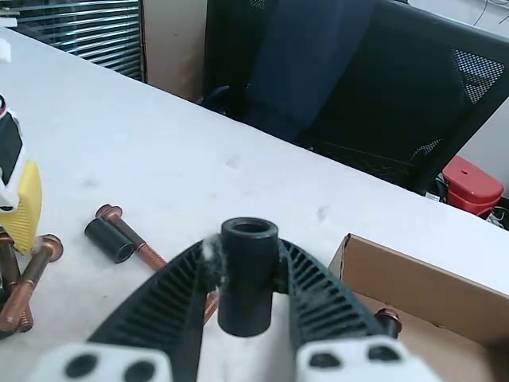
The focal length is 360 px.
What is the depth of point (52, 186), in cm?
29.5
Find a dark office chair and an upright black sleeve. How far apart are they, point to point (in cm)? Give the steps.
Dark office chair: pixel (358, 88), depth: about 56.2 cm
Upright black sleeve: pixel (248, 274), depth: about 11.6 cm
Gap in the image plane: about 24.3 cm
Depth gap = 56.2 - 11.6 = 44.6 cm
Distance = sqrt(gap in the image plane^2 + depth gap^2) = sqrt(24.3^2 + 44.6^2) = 50.8 cm
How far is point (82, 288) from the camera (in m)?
0.23
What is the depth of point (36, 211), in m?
0.21
